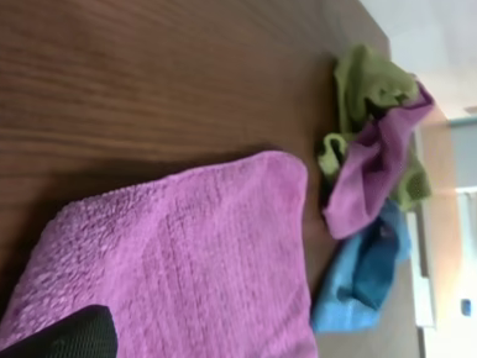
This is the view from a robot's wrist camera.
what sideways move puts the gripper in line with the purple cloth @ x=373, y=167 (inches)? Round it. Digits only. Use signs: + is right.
+4
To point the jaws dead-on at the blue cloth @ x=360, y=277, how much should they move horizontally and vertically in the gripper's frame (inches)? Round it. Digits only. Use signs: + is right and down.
+3, +9
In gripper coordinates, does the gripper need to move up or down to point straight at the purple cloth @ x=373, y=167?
down
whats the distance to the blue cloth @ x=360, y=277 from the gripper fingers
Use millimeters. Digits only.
396
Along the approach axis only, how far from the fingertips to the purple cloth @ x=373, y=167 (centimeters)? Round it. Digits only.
38
